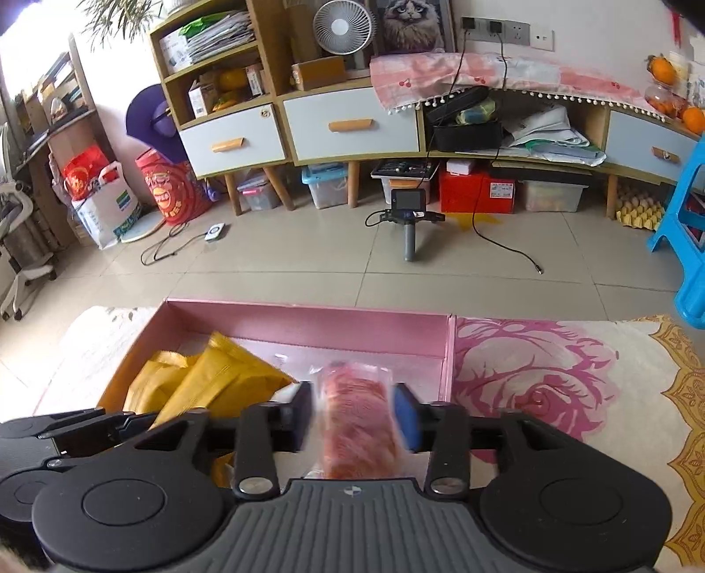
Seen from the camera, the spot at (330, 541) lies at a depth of 4.2 centimetres.
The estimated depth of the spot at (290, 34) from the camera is 71.0 centimetres.
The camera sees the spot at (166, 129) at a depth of 91.2 centimetres.
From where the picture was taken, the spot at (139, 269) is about 107.3 centimetres away.
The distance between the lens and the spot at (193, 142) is 89.7 centimetres.
